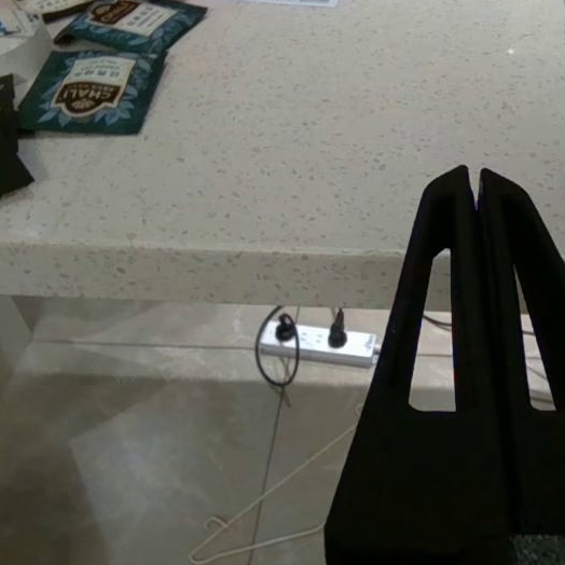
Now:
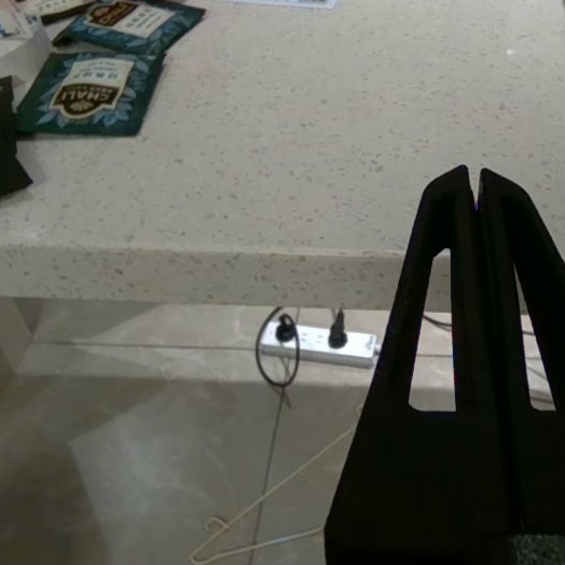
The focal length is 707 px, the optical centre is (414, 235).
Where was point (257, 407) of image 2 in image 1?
[256, 406]
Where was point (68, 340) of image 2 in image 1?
[67, 339]
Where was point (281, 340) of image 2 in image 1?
[281, 339]
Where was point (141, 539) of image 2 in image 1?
[141, 538]
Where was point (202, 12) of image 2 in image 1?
[203, 10]
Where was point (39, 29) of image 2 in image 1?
[40, 27]
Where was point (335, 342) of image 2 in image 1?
[335, 341]
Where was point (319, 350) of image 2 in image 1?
[319, 350]
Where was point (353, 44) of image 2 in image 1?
[355, 43]
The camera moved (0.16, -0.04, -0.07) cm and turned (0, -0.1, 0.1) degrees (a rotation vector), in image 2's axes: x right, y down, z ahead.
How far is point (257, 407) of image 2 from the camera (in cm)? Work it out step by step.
Same point in image 1: (256, 406)
Lens distortion: small
With the camera's turn undone = (256, 406) rotated by (0, 0.1, -0.1) degrees = (258, 406)
Shift in x = 258 - 257 = 1 px, too small to triangulate
Depth ≈ 127.7 cm
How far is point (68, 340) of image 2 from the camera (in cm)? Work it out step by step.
Same point in image 1: (67, 339)
Lens distortion: small
With the camera's turn undone = (67, 339) rotated by (0, 0.1, -0.1) degrees = (69, 340)
Shift in x = 69 - 68 = 1 px, too small to triangulate
Depth ≈ 138.2 cm
